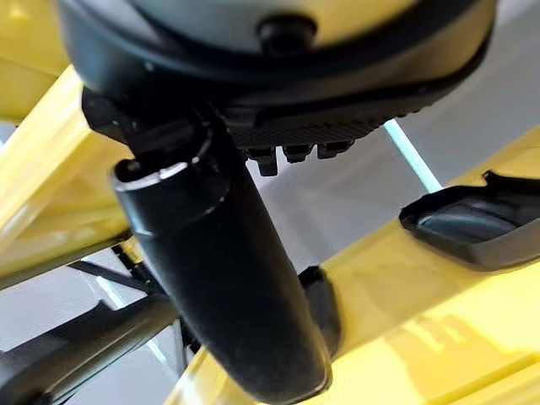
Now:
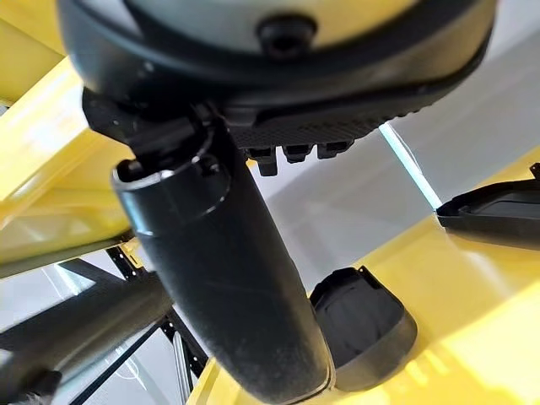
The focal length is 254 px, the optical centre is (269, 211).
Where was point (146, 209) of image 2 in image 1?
on the gripper
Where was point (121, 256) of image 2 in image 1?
[126, 253]
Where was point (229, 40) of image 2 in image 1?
on the gripper
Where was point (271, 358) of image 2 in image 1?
on the gripper
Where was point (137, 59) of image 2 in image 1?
on the gripper
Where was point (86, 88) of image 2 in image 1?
on the gripper
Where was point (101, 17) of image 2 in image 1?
on the gripper
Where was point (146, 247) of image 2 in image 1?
on the gripper
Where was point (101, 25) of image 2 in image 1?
on the gripper
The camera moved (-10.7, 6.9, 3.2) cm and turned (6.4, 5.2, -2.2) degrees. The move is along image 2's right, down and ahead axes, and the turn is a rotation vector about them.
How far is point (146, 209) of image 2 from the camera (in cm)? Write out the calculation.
Same point in image 1: it moves with the camera, so can't triangulate
Depth ≈ 5.5 cm
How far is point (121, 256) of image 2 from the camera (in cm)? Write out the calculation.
Same point in image 1: (126, 253)
Lens distortion: small
Corrected for the turn = (126, 253) rotated by (-6.4, -5.2, 2.2) degrees = (87, 280)
Disparity in x = 87 - 121 = -34 px
Pixels from centre = 87 - 269 = -182 px
Depth = (focal length * move right - pixels from centre * move ahead) / disparity = (254 * (-10.7) - (-182) * 3.2) / (-34) = (-2717.8 - (-582.4)) / (-34) = -2135.4 / (-34) = 62.8 cm
